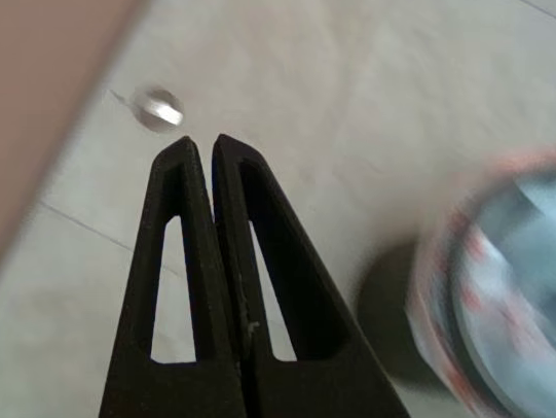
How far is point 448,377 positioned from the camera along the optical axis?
2.132 feet

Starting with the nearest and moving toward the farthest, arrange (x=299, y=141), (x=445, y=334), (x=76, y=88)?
(x=445, y=334)
(x=76, y=88)
(x=299, y=141)

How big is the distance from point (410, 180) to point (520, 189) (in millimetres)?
279

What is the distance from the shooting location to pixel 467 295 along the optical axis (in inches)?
25.52

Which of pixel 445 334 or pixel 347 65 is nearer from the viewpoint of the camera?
pixel 445 334

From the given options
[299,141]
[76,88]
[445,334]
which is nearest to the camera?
[445,334]

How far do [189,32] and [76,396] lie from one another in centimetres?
50.8

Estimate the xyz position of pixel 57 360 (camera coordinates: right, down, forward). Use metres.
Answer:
(-0.265, 0.182, 0.766)

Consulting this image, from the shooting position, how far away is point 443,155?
1.006m

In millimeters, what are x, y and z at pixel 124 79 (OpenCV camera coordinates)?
(-208, -174, 869)

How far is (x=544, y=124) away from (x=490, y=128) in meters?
0.090

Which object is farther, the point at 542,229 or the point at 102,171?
the point at 102,171

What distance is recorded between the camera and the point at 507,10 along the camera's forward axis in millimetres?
1109

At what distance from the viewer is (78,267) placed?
2.611 ft

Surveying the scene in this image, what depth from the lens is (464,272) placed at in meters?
0.650

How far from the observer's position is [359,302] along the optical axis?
0.889 meters

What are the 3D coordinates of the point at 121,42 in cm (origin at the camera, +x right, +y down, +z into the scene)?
(-21.3, -22.5, 87.2)

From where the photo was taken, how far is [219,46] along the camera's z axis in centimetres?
93.1

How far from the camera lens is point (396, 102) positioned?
3.288 feet

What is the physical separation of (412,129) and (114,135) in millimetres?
428

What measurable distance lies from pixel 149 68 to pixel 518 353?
0.554 meters

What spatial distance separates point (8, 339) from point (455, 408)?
572 millimetres

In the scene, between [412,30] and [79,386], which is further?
[412,30]
